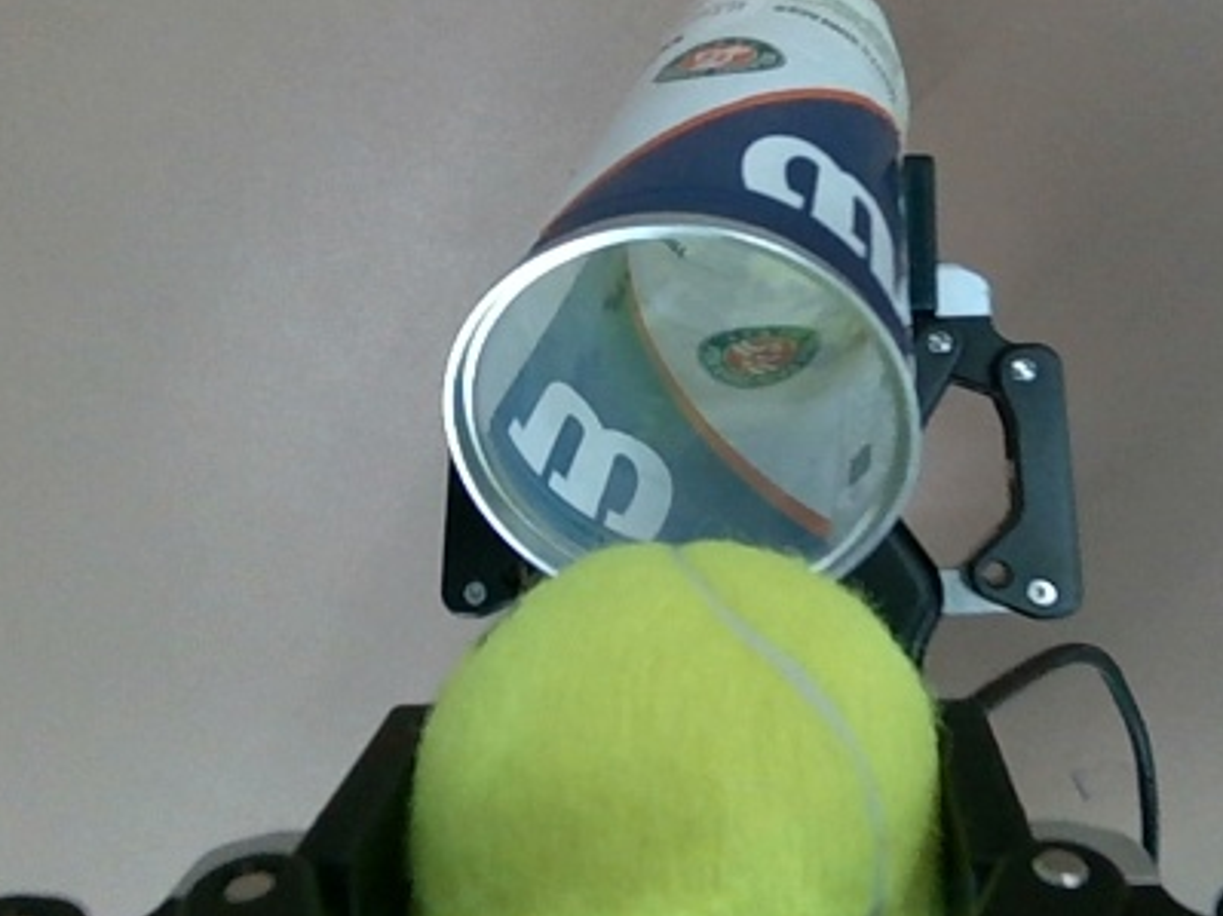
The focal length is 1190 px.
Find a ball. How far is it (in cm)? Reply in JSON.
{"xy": [672, 788], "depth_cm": 12.3}
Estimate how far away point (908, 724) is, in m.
0.135
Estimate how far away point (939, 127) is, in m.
0.375
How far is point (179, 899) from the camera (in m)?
0.109
